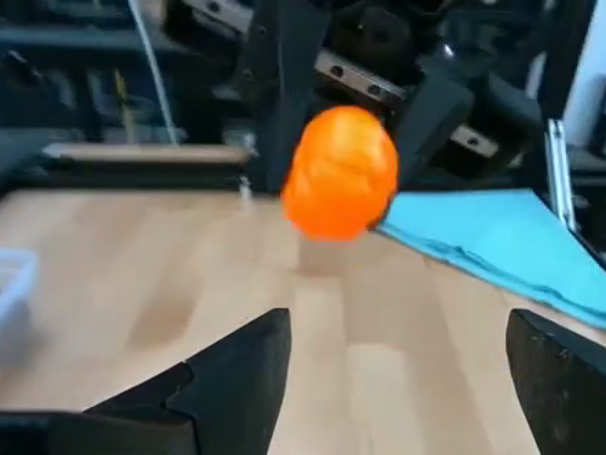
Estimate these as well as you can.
Question: Estimate, in the real 3D scene, the distance from the orange pumpkin at 340,187 to the blue cloth at 492,232.
[a] 16.4 inches [b] 26.4 inches [c] 42.4 inches [d] 10.2 inches
Answer: a

Question: Looking at the picture, what's the actual width of the orange pumpkin at 340,187?
[a] 1.6 inches [b] 2.2 inches [c] 3.1 inches
Answer: a

Question: The blue cloth at 492,232 and the orange pumpkin at 340,187: which of them is farther from the lens?
[a] the blue cloth [b] the orange pumpkin
Answer: a

